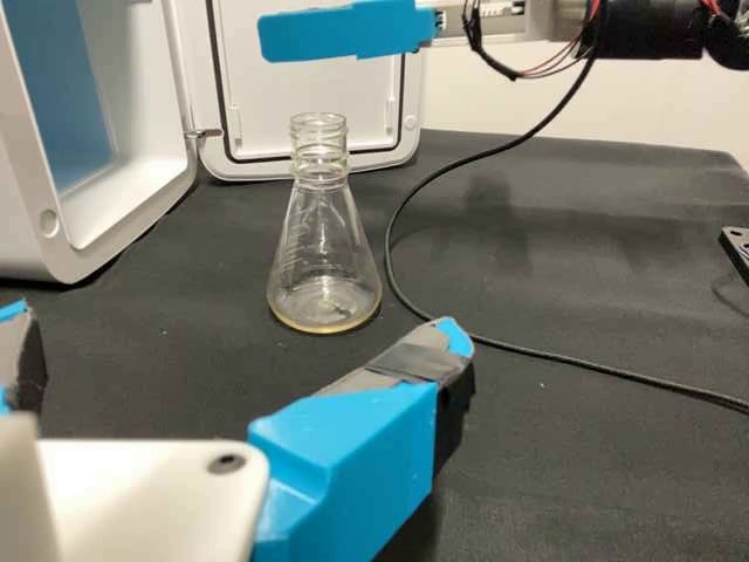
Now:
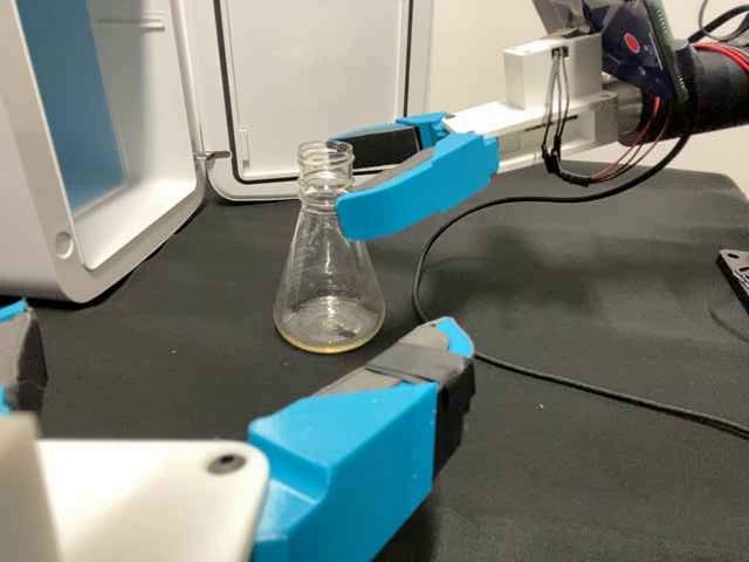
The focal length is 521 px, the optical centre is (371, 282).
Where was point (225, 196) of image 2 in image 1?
[217, 175]
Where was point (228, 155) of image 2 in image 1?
[220, 133]
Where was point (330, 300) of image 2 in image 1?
[325, 280]
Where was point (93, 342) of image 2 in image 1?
[82, 325]
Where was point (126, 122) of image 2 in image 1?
[113, 99]
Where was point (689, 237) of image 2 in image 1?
[689, 214]
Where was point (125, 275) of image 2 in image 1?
[115, 256]
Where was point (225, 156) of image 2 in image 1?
[216, 134]
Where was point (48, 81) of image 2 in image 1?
[31, 56]
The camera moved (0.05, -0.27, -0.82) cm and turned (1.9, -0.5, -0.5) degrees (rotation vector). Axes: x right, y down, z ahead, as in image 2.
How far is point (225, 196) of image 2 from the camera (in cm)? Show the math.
In image 1: (217, 175)
Lens distortion: small
Without the rotation = (217, 175) rotated by (-1.9, 0.5, 0.5) degrees = (224, 192)
Disparity in y = 192 - 196 = -4 px, too small to triangulate
Depth: about 60.1 cm
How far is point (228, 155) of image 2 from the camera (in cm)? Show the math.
In image 1: (220, 133)
Lens distortion: small
Without the rotation = (220, 133) rotated by (-1.9, 0.5, 0.5) degrees = (227, 151)
Disparity in y = 151 - 155 = -4 px, too small to triangulate
Depth: about 58.3 cm
